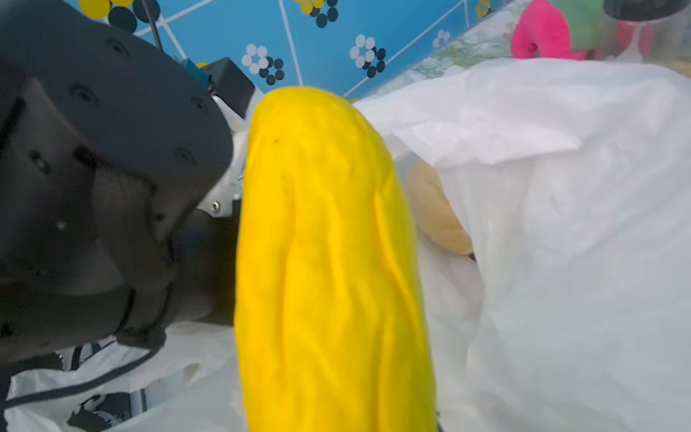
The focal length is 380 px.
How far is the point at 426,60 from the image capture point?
566 mm

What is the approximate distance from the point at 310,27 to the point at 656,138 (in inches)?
18.83

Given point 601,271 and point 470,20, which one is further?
point 470,20

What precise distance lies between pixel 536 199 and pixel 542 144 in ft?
0.070

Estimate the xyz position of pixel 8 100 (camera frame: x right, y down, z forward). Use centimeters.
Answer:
(-7.1, -2.3, 7.7)

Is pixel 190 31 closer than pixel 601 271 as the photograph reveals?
No

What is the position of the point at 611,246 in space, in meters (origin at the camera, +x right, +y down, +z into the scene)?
(0.099, 0.011, 0.144)

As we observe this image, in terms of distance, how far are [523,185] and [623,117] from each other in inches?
1.56

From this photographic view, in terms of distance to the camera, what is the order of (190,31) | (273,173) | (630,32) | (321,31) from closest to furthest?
(273,173)
(630,32)
(190,31)
(321,31)

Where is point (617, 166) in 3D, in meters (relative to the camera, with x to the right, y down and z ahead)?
(0.098, -0.017, 0.140)

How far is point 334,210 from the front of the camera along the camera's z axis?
0.064m

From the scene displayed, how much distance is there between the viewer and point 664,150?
0.446 ft

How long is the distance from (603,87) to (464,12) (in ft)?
1.918

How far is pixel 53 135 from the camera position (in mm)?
79

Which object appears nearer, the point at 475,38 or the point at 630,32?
the point at 630,32

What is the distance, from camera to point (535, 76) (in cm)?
16.0

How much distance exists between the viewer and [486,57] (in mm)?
528

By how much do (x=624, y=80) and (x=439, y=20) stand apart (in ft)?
1.807

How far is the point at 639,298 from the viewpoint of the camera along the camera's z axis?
13.8cm

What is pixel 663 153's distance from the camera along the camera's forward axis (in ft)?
0.446

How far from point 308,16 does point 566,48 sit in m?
0.322

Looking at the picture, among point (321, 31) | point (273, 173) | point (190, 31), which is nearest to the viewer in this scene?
point (273, 173)

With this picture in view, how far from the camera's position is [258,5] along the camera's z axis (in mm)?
479
